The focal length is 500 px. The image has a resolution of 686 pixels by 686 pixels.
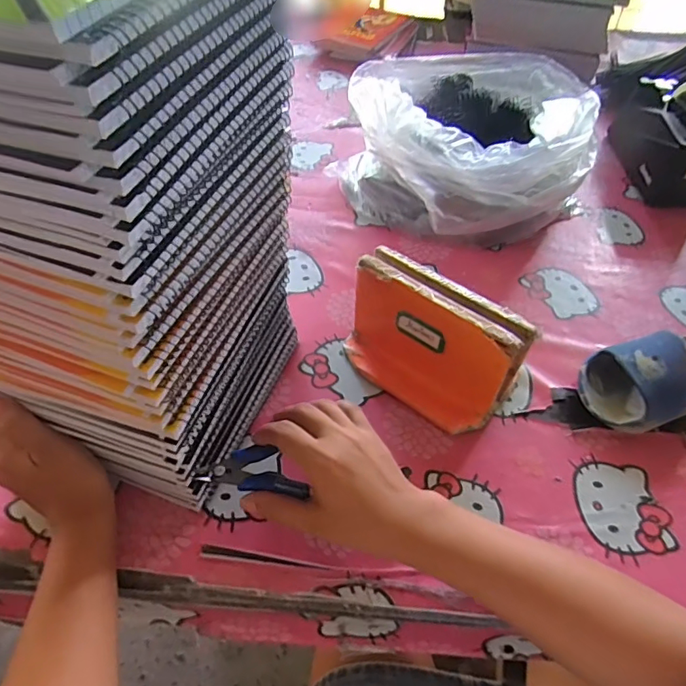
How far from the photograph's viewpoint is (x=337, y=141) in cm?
78.7

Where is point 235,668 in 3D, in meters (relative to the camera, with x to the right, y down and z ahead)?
(-0.226, 0.687, 1.054)

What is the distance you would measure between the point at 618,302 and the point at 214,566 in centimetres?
51.6

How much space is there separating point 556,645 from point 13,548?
0.393 meters

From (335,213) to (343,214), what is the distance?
0.011m

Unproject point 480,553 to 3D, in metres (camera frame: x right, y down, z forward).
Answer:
(0.087, 0.134, 0.317)

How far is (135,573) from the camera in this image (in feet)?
1.227

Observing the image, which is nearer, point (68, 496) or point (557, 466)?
point (68, 496)

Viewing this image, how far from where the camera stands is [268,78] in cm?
31.0

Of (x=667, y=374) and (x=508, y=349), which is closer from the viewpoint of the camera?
(x=508, y=349)

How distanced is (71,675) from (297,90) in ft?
2.908

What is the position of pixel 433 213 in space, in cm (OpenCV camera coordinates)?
(9.8, -14.2, 54.7)

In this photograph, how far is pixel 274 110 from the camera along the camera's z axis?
334 millimetres

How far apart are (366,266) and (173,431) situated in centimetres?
21.8

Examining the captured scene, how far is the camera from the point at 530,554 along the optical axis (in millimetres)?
322

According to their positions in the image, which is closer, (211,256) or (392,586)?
(211,256)

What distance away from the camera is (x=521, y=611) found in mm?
319

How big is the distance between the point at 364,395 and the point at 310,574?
0.171 meters

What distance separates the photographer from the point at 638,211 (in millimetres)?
689

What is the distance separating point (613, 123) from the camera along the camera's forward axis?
2.639 feet

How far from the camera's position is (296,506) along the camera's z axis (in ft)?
1.147

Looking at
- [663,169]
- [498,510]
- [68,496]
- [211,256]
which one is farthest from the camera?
[663,169]

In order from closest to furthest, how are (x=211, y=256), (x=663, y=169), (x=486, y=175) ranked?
(x=211, y=256)
(x=486, y=175)
(x=663, y=169)
